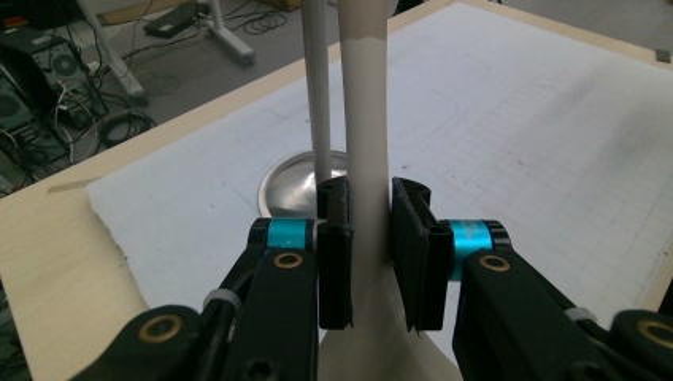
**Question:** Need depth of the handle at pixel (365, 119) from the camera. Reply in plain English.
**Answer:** It's 0.100 m away.

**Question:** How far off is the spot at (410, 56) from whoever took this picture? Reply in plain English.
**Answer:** It's 0.600 m away.

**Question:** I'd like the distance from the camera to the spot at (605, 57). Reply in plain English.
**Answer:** It's roughly 0.594 m from the lens.

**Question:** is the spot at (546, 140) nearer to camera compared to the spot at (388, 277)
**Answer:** no

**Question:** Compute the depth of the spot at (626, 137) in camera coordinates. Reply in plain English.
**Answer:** It's 0.458 m away.

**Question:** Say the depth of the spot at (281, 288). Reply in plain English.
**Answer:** About 0.062 m from the camera.

